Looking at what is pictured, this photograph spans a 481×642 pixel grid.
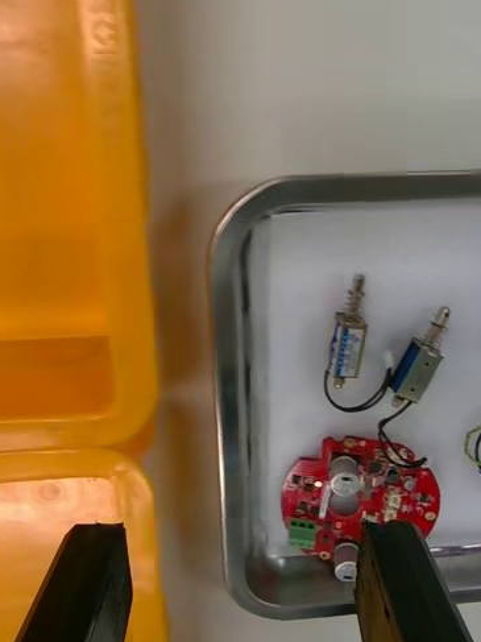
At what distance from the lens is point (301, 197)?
8.50 inches

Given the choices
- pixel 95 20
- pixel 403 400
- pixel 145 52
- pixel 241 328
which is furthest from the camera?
pixel 403 400

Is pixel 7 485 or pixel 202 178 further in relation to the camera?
pixel 7 485

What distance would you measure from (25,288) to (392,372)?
19.4 centimetres

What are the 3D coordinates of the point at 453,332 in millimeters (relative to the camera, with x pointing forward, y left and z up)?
(277, -115, -6)

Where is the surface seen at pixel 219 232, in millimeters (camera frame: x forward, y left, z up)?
(221, 9, 38)

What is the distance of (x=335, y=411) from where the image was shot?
0.29m

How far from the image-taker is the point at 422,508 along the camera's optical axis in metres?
0.30

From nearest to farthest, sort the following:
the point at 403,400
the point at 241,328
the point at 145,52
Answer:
1. the point at 145,52
2. the point at 241,328
3. the point at 403,400

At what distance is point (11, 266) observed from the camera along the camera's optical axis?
9.68 inches

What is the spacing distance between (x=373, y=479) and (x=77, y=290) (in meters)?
0.19

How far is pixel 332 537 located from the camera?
0.31 metres

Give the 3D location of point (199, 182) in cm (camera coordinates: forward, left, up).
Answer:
(24.0, 1.9, 6.5)

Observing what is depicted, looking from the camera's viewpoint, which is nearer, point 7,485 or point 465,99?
point 465,99

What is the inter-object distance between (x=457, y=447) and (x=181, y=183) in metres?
0.22

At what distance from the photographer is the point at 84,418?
20.6 cm

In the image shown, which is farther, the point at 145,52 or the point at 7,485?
the point at 7,485

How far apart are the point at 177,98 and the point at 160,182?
3.8 cm

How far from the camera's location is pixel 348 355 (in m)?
0.26

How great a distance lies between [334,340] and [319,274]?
0.116 feet

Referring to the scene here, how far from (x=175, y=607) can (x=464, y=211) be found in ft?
0.97

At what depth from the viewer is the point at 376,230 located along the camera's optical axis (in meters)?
0.25

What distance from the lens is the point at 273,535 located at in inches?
12.68
